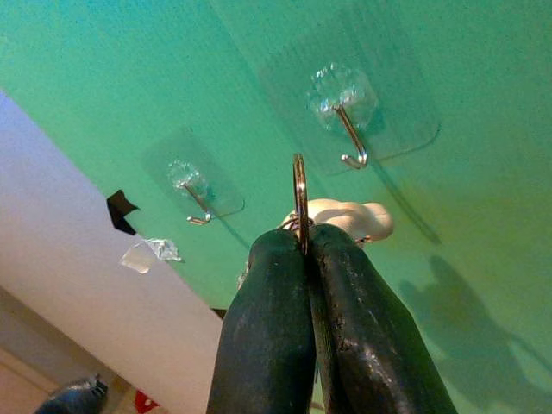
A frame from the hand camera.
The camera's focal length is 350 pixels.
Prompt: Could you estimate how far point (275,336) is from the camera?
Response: 0.058 m

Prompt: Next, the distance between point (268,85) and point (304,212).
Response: 0.061 m

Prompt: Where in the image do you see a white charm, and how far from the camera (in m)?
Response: (345,220), 0.132 m

